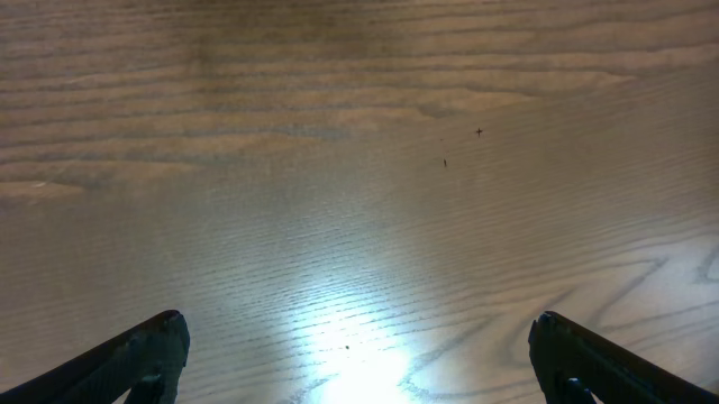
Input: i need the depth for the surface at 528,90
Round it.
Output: That's 0.30 m.
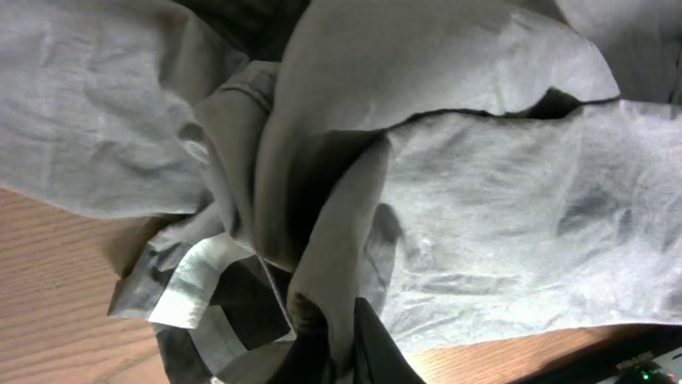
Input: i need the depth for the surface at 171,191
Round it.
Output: That's 0.18 m.
